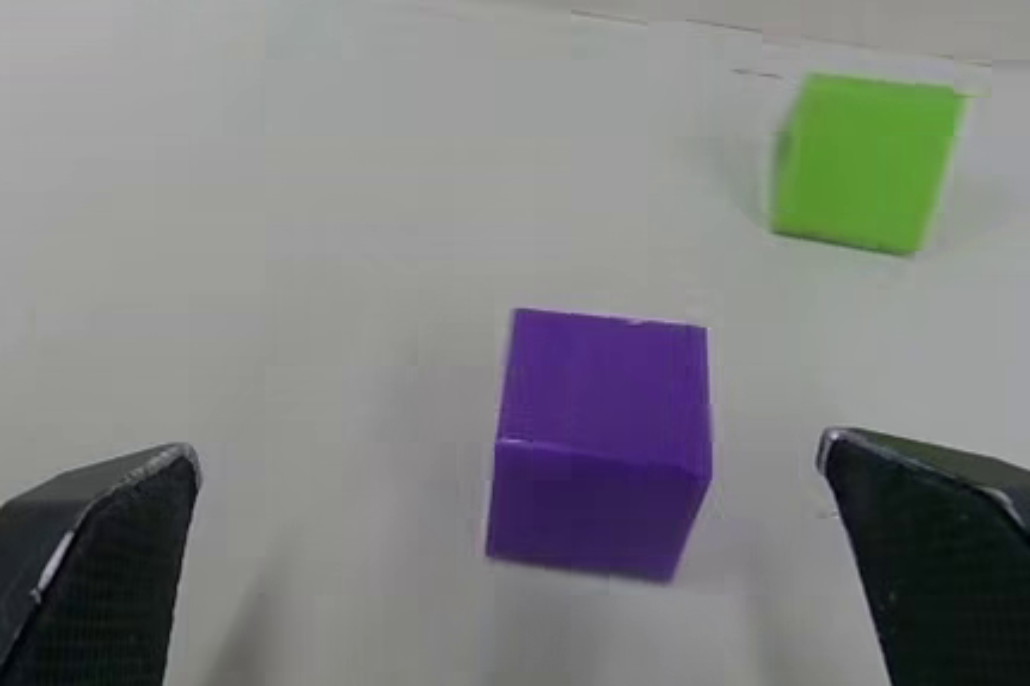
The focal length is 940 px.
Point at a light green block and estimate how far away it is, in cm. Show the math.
Position in the image: (868, 163)
Edges: (776, 144), (948, 175)
Apparent size = √((948 - 776)² + (175 - 144)²) = 175 px
True size ≈ 3.2 cm
Distance from the camera = focal length × true size / apparent size = 940 × 3.2 / 175 = 17.2 cm
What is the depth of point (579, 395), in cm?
11.9
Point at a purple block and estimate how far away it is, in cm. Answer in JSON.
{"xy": [598, 438], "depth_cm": 11.5}
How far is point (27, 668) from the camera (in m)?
0.06
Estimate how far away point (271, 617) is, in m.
0.12
